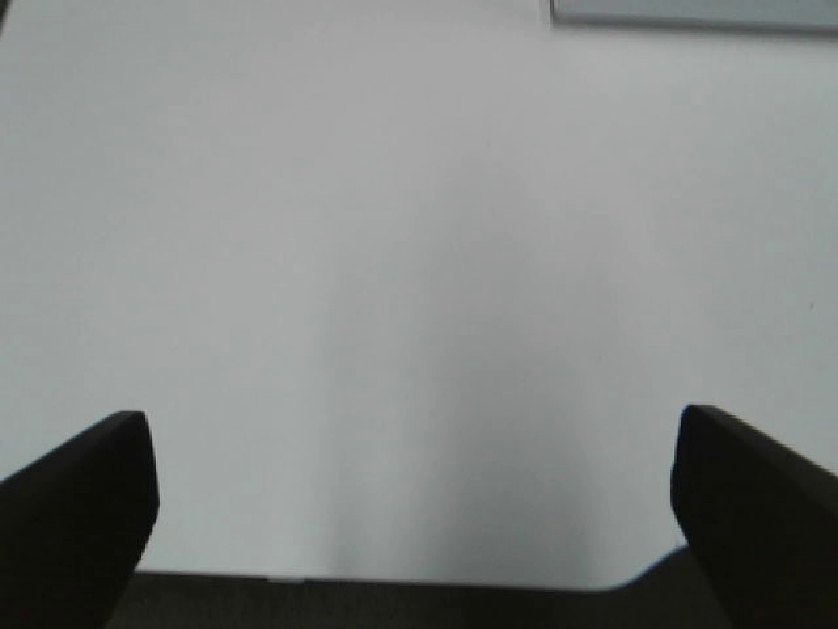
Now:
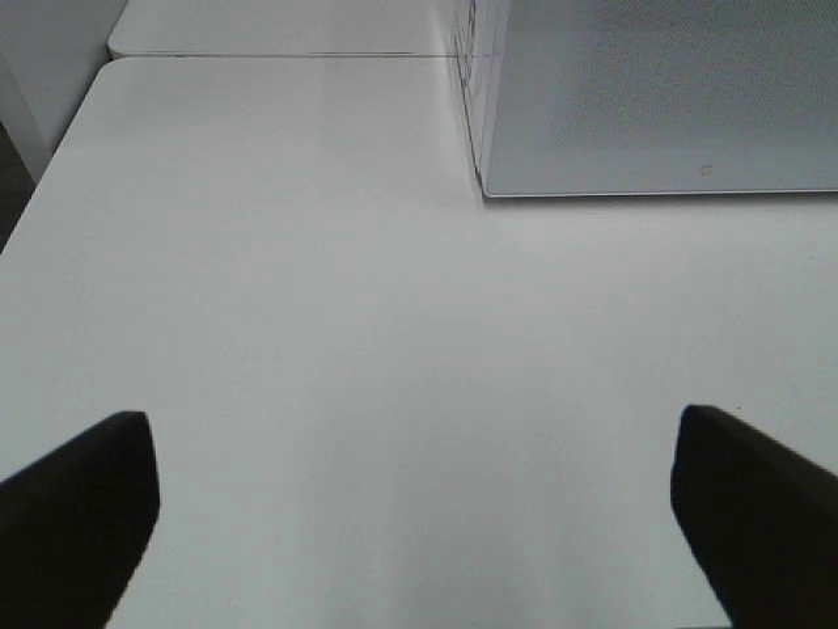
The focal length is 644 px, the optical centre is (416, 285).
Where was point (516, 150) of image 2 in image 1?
out of view
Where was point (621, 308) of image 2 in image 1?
[698, 168]
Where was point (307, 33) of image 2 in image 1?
out of view
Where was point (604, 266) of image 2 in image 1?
[686, 112]
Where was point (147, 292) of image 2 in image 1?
[146, 114]
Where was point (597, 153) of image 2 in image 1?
out of view
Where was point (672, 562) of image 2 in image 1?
hidden
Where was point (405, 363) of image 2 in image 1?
[440, 222]
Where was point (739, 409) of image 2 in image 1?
[814, 300]
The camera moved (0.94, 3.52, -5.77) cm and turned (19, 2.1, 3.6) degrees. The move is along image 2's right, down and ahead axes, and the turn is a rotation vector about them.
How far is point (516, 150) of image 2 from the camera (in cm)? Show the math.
Same point in image 1: out of view, so can't triangulate
Depth ≈ 48.4 cm
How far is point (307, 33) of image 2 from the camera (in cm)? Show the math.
Same point in image 1: out of view, so can't triangulate
Depth ≈ 71.5 cm
